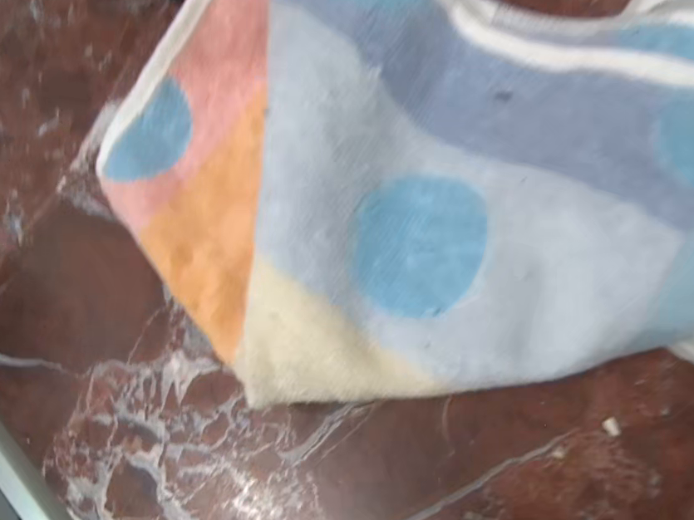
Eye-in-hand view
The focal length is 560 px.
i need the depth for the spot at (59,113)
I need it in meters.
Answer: 0.284 m
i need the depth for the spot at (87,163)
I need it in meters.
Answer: 0.267 m
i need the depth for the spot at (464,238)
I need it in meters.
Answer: 0.165 m
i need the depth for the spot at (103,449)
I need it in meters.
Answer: 0.216 m
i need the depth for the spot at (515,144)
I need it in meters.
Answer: 0.168 m
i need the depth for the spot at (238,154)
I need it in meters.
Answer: 0.221 m
